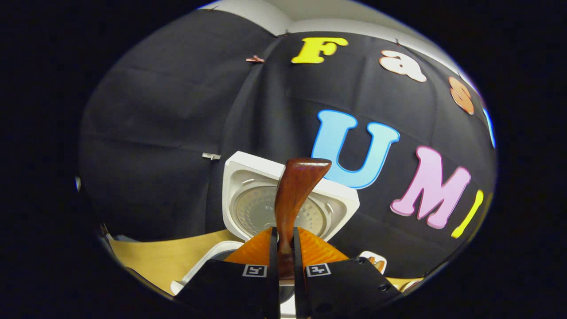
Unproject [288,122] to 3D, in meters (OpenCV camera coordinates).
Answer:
(0.019, -0.192, 0.581)

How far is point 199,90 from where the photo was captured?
62.7 cm

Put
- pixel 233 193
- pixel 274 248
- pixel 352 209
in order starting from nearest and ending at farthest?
pixel 274 248 → pixel 352 209 → pixel 233 193

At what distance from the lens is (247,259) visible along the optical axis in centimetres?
7.2

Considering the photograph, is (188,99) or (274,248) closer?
(274,248)

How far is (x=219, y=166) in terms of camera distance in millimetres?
683

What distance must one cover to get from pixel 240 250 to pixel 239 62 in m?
0.96

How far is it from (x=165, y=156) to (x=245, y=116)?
1.943ft

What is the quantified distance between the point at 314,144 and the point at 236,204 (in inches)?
16.30

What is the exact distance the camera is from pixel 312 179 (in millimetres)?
91

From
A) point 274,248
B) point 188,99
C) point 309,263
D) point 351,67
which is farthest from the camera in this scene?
point 188,99

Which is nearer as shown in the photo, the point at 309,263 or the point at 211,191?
the point at 309,263

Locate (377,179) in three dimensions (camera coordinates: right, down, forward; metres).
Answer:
(0.354, 0.071, 0.451)

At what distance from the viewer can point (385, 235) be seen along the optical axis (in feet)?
1.31

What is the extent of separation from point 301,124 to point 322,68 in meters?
0.36

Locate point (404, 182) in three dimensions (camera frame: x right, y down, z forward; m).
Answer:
(0.454, 0.084, 0.389)

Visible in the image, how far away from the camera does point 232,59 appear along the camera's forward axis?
60.6cm

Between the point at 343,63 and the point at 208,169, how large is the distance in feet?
3.10

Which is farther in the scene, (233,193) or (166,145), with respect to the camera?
(166,145)

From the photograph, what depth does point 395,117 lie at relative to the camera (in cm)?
40.9

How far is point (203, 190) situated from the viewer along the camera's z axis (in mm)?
717

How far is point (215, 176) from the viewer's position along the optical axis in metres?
0.69

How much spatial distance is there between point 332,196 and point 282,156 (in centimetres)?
41.7
